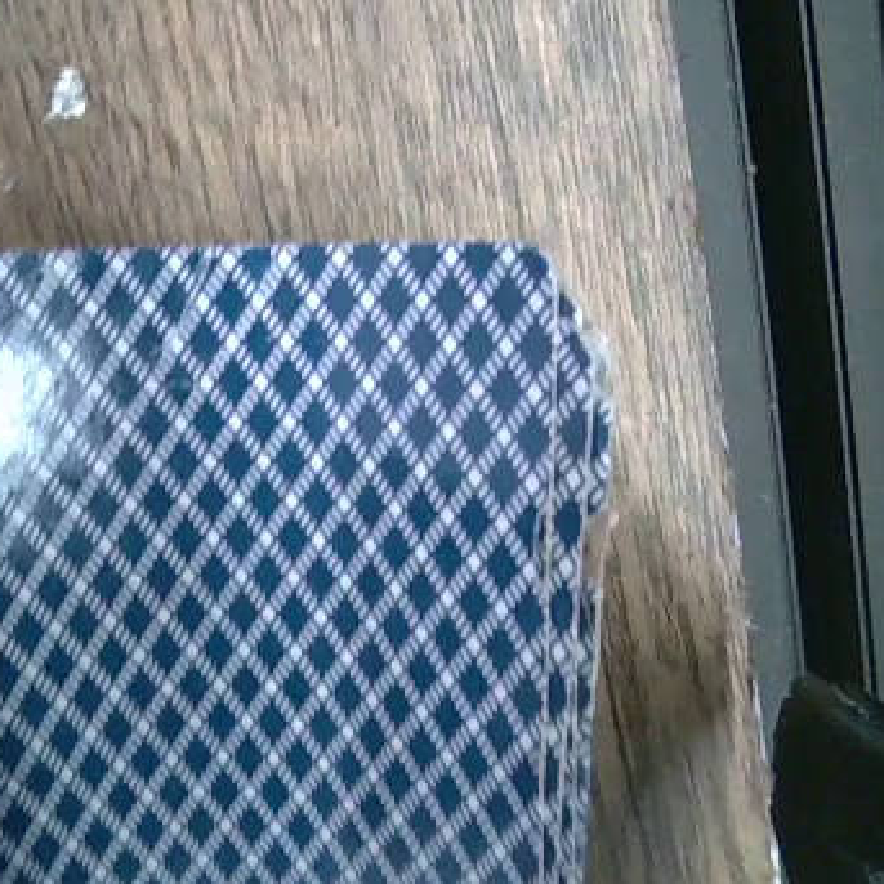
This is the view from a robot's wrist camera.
Starting from the current fingertip position, how should the arm move in the gripper frame to reach the glossy blue-backed card @ (x=168, y=604)? (Unit: centimeters)
Answer:
1.0 centimeters to the left, 2.7 centimeters up, 1.3 centimeters back
